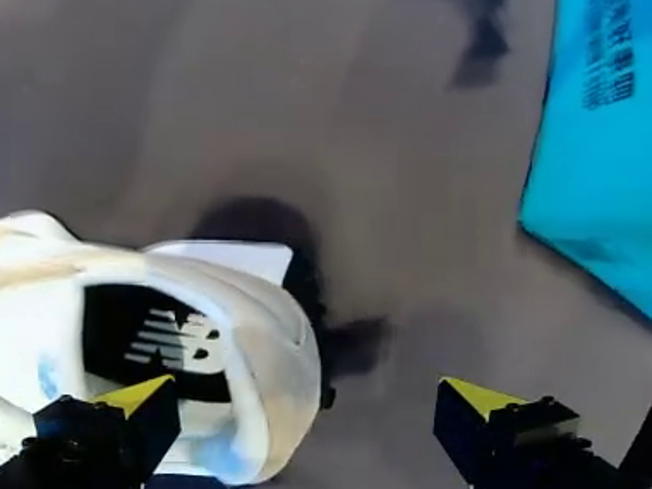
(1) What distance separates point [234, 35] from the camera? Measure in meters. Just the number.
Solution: 0.190
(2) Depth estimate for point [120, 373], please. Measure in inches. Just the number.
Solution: 5.8
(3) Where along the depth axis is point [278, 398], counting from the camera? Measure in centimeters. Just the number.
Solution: 9.6
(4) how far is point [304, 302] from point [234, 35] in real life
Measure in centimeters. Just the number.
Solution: 16.8
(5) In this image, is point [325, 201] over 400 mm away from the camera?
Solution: Nope.
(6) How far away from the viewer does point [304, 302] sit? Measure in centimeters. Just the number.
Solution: 20.2
